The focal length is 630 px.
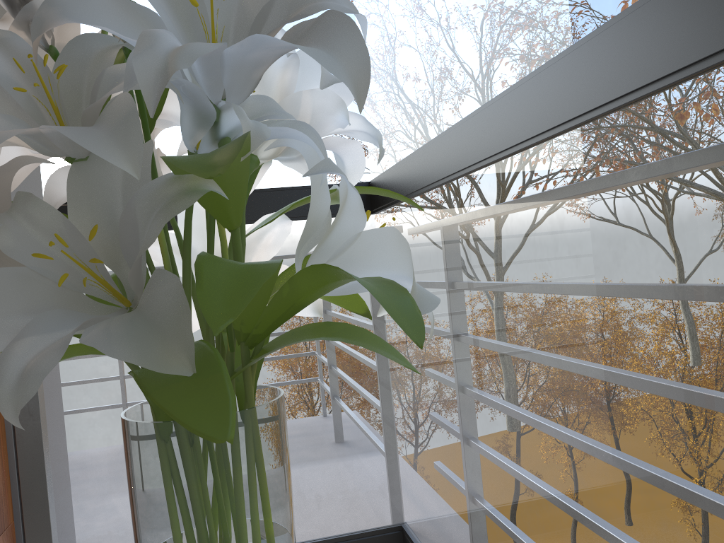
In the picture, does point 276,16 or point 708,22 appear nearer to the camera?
point 276,16

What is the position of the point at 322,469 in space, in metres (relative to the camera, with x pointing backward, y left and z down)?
(-6.70, 0.43, 2.18)

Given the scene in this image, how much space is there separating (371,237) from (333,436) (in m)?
6.87

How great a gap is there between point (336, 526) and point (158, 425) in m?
6.24

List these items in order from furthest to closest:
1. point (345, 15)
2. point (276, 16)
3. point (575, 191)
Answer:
point (575, 191) → point (276, 16) → point (345, 15)

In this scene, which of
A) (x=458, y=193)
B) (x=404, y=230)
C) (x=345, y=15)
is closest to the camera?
(x=345, y=15)

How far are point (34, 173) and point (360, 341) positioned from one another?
6150 mm

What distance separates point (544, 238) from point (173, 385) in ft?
8.57

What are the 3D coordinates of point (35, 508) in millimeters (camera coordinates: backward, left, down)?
(-1304, 679, 505)

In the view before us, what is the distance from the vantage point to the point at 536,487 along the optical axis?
446cm

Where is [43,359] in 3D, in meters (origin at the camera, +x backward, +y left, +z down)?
(-0.39, 0.20, 0.06)

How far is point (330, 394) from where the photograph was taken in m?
7.05

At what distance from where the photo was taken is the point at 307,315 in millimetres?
778

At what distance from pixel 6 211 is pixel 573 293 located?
4.45 m

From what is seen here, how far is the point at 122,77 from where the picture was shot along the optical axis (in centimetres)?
44

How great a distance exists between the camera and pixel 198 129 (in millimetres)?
476

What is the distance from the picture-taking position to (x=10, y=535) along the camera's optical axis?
1.50 meters

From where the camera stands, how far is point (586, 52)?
71 cm

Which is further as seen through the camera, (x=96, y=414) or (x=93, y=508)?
(x=93, y=508)

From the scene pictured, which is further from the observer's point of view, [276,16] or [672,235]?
[672,235]

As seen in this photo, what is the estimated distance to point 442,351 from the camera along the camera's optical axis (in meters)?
3.31

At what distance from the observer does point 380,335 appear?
677 cm

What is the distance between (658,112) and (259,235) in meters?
2.24
